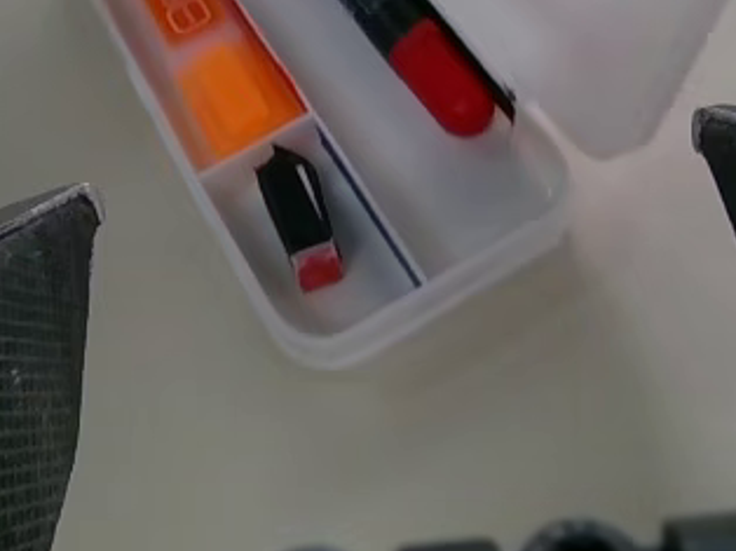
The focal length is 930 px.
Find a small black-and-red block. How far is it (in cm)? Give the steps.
Pixel: (301, 221)
Edge pixels: (274, 145), (330, 285)
Size in pixels = sqrt((330 - 274)**2 + (285 - 145)**2) = 151 px
Real size ~ 4.0 cm
Depth = focal length * real size / size in pixels = 930 * 4.0 / 151 = 24.6 cm
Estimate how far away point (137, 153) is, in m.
0.27
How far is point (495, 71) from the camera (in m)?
0.26
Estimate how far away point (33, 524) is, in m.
0.08
